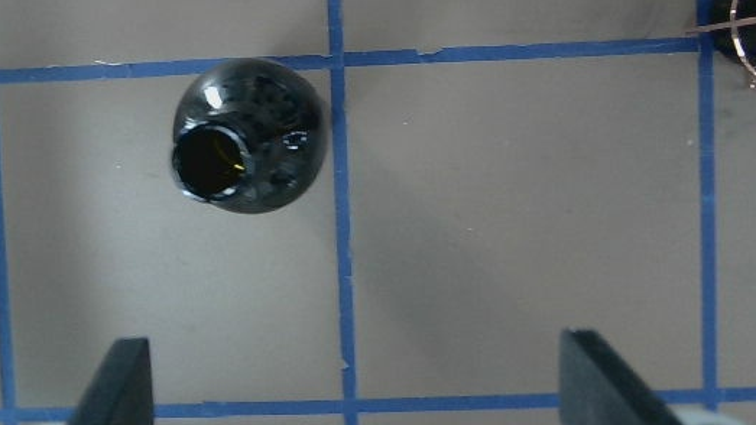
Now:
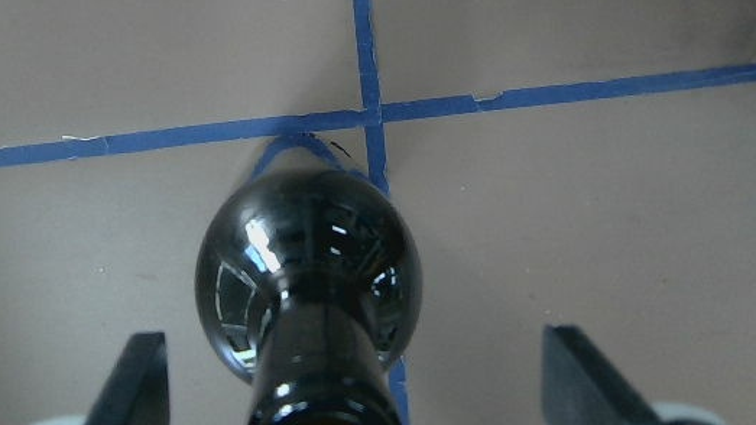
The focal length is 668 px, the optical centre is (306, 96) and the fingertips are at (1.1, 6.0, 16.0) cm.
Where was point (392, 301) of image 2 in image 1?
[299, 152]
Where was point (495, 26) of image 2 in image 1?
out of view
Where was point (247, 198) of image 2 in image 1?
[209, 74]
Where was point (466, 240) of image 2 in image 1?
[405, 165]
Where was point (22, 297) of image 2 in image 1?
[57, 184]
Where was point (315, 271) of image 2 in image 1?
[246, 113]
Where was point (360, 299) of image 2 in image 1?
[273, 137]
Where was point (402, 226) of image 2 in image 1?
[322, 115]
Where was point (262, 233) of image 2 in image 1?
[215, 92]
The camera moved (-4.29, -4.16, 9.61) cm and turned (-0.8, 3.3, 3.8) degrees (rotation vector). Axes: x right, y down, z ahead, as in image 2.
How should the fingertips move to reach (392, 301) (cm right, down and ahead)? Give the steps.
Same point in image 1: (299, 152)
Lens distortion: small
Without the rotation = (299, 152) rotated by (0.8, -3.3, -3.8) degrees = (264, 144)
Shift in y = 144 - 301 = -157 px
Pixels from centre = 144 - 96 = 48 px
Depth = (focal length · move down - pixels from centre · move ahead) / shift = (668 · (-4.16) - 48 · 9.61) / (-157) = (-2778.88 - 461.28) / (-157) = -3240.16 / (-157) = 20.6 cm
Right of the camera = (x - centre x) · depth / focal length = (392 - 306) · 20.6 / 668 = 2.7 cm
Down from the camera = (y - centre y) · depth / focal length = (301 - 96) · 20.6 / 668 = 6.3 cm
Offset = (right, down, depth) - fingertips = (2.7, 6.3, 20.6) - (1.1, 6.0, 16.0) = (1.6, 0.3, 4.6) cm
Between the fingers? no
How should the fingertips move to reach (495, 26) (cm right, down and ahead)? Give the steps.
Same point in image 1: out of view, so can't triangulate
Depth ≈ 35.9 cm
Right of the camera = (x - centre x) · depth / focal length = (495 - 306) · 35.9 / 668 = 10.2 cm
Down from the camera = (y - centre y) · depth / focal length = (26 - 96) · 35.9 / 668 = -3.8 cm
Offset = (right, down, depth) - fingertips = (10.2, -3.8, 35.9) - (1.1, 6.0, 16.0) = (9.1, -9.8, 19.9) cm
Between the fingers? no
